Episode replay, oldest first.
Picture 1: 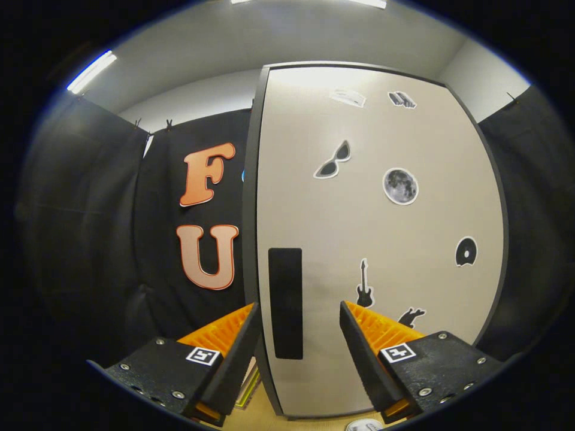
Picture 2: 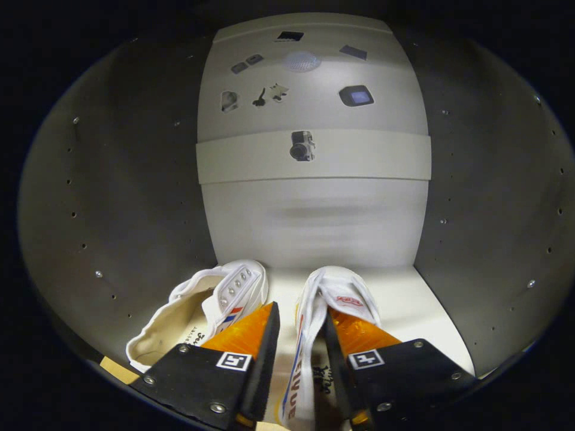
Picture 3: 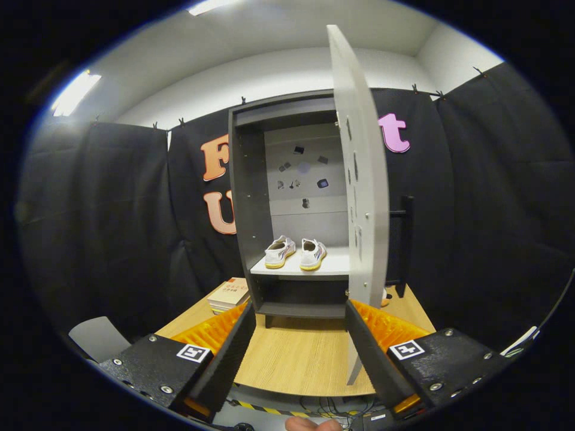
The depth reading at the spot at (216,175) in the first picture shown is 718 mm.
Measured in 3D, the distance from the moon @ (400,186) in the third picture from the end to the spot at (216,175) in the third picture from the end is 675 mm.
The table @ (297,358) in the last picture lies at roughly 473 mm from the camera.
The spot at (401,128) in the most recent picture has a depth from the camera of 851 mm.
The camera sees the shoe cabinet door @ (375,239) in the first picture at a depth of 196 mm.
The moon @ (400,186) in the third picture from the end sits 199 mm from the camera.
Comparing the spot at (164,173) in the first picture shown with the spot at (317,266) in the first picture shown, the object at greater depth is the spot at (164,173) in the first picture shown.
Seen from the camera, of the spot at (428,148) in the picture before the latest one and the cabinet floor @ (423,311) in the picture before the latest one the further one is the spot at (428,148) in the picture before the latest one.
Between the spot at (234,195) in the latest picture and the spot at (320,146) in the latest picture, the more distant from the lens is the spot at (320,146) in the latest picture.
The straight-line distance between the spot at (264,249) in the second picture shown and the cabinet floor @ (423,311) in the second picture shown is 247 mm.
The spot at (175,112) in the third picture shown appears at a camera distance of 1123 mm.
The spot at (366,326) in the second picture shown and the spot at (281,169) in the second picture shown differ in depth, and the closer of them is the spot at (366,326) in the second picture shown.
